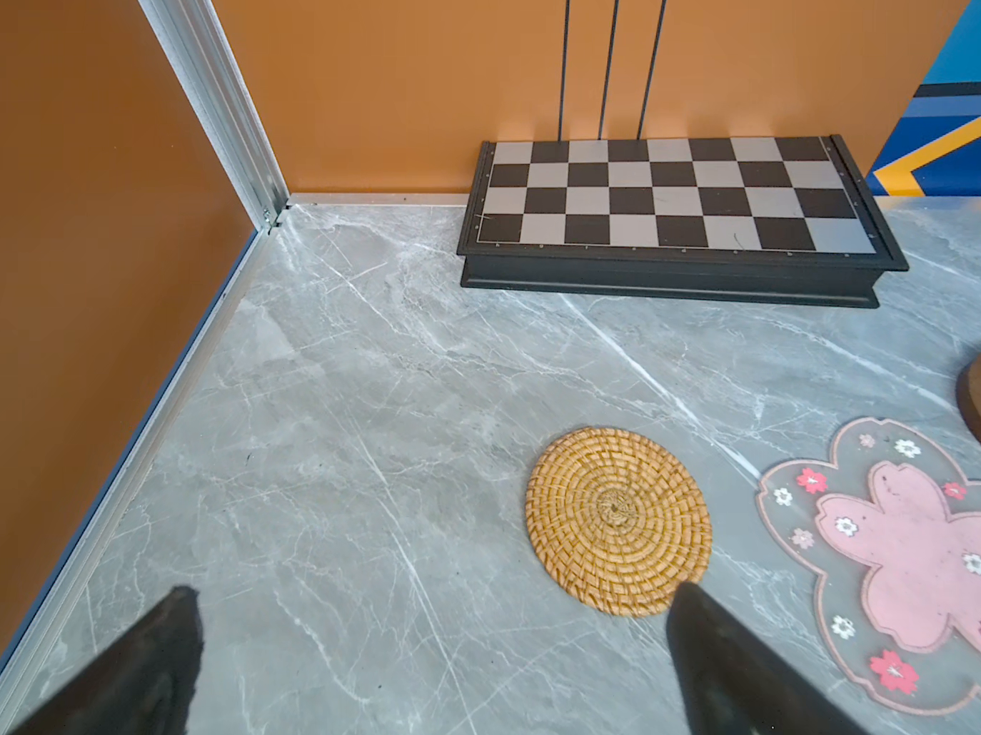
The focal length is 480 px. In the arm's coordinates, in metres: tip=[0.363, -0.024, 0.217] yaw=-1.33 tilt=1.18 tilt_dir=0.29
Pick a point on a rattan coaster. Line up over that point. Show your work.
Rattan coaster: at (618, 519)
Where the gripper would land: (477, 717)
Gap right in the image ≈ 0.093 m
Gap up in the image ≈ 0.088 m
Image right, in the arm's axes = (cos(yaw), sin(yaw)) = (cos(-1.33), sin(-1.33)) = (0.238, -0.971)
Image up, in the arm's axes = (-sin(yaw), cos(yaw)) = (0.971, 0.238)
Move = gap right * image right + gap up * image up = 0.093 * (0.238, -0.971) + 0.088 * (0.971, 0.238) = (0.108, -0.069) m
Goal = tip + move = (0.363, -0.024) + (0.108, -0.069) = (0.471, -0.093) m
Distance to move = sqrt(0.108^2 + (-0.069)^2) = 0.128 m
Lined up to begin with (within 0.02 m)? 0.128 >= 0.02, so no
